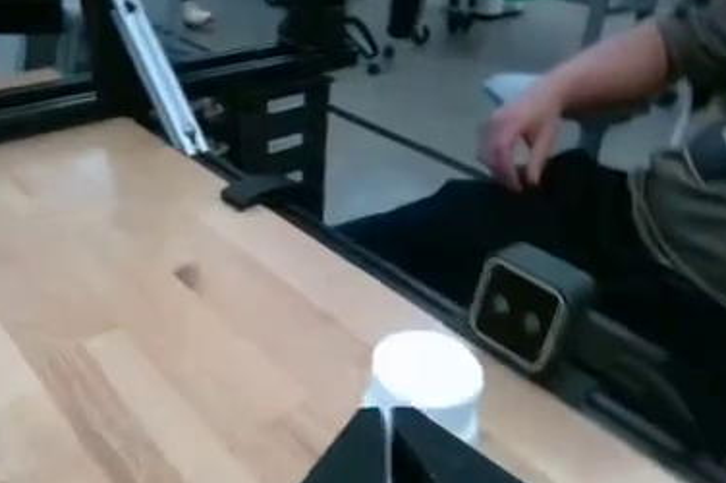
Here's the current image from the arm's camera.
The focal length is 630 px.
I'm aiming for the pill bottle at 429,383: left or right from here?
Right for the pill bottle at 429,383.
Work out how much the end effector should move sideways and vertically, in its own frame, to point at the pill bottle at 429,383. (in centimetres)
Move 2.3 centimetres right and 3.1 centimetres down.
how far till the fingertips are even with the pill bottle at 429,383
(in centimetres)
8.2 centimetres forward.
